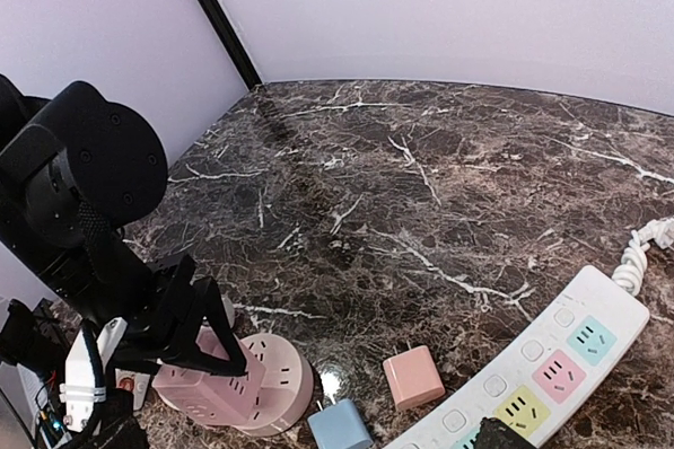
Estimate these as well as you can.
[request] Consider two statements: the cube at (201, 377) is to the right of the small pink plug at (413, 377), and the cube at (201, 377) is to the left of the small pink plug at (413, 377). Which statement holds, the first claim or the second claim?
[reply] the second claim
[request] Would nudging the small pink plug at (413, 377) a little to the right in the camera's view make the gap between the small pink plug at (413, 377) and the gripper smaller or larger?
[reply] larger
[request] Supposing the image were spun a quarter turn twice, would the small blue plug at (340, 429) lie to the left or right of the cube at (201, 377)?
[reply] left
